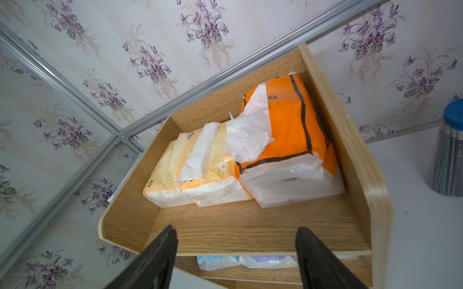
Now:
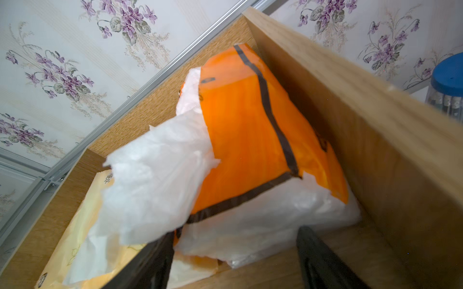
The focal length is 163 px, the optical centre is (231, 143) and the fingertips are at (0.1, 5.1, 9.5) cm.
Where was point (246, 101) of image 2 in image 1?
[292, 114]
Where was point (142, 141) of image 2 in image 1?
[241, 120]
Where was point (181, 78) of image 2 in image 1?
[245, 82]
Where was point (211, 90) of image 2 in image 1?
[275, 104]
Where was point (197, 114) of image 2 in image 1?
[266, 114]
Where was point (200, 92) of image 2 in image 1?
[269, 104]
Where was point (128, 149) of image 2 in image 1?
[234, 122]
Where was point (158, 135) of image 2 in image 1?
[248, 119]
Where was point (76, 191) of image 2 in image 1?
[163, 142]
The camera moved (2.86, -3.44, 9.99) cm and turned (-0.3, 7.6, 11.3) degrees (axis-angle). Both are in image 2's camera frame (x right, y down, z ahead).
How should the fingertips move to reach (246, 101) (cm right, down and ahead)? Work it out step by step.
In image 1: (292, 114)
Lens distortion: small, but non-square pixels can throw off triangulation
Depth ≈ 10.0 cm
Right of the camera ≈ 0.9 cm
Down from the camera ≈ -2.4 cm
From the fingertips = (right, down, depth) - fingertips = (0.9, -2.4, 10.0) - (0.1, 5.1, 9.5) = (0.8, -7.5, 0.5) cm
If I closed now, would that point be between the fingertips? no
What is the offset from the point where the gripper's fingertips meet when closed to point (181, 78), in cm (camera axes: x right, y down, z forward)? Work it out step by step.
In image 1: (245, 82)
Lens distortion: small
With the camera's turn undone = (245, 82) rotated by (0.3, -7.6, -11.3) degrees = (211, 81)
Shift in x = 211 - 181 = 30 px
Pixels from centre = 211 - 231 = -20 px
Depth = (focal length · move right - pixels from centre · move ahead) / shift = (163 · 2.86 - (-20) · 9.99) / 30 = (466.18 - (-199.8)) / 30 = 665.98 / 30 = 22.2 cm
Right of the camera ≈ -6.8 cm
Down from the camera ≈ -8.4 cm
From the fingertips = (right, down, depth) - fingertips = (-6.8, -8.4, 22.2) - (0.1, 5.1, 9.5) = (-6.9, -13.5, 12.7) cm
If I closed now, would that point be between the fingertips? no
